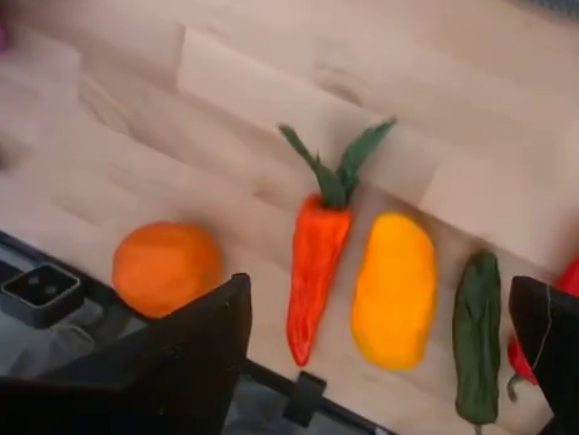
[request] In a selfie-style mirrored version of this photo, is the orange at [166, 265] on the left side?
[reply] no
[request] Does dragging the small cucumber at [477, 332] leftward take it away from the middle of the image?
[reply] no
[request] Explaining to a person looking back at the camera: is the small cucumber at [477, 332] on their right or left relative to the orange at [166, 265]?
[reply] left
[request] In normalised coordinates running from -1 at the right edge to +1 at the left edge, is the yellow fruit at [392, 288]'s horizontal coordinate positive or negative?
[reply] negative
